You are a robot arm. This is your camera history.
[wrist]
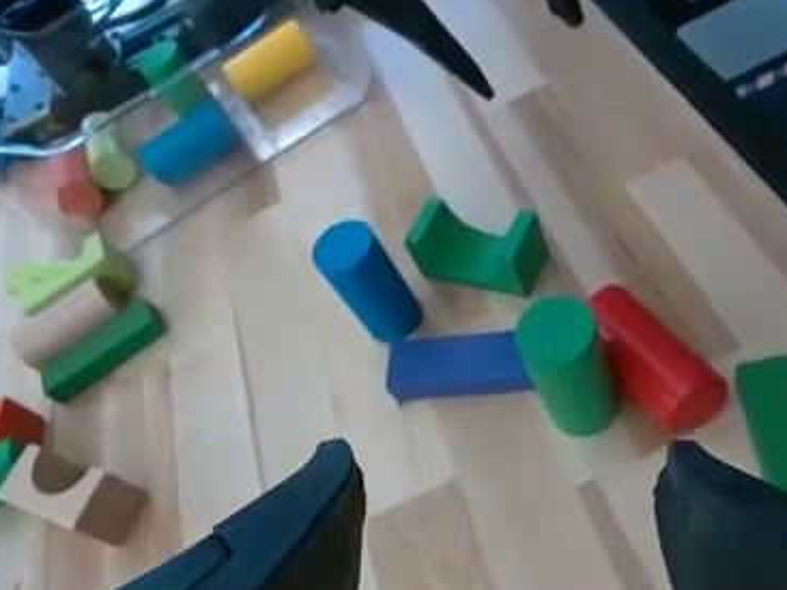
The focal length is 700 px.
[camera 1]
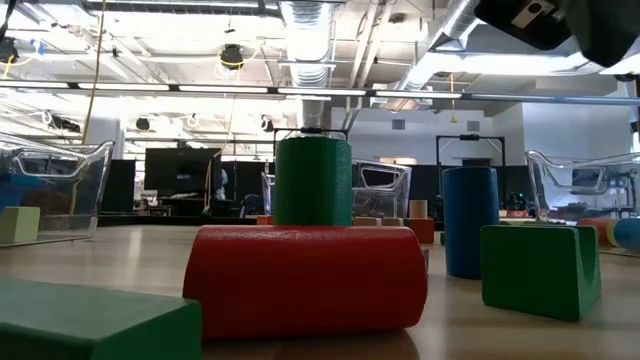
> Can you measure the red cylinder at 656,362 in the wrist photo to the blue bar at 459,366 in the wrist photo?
Close to 8.6 cm.
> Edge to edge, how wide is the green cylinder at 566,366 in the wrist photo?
I'd say 2.6 cm.
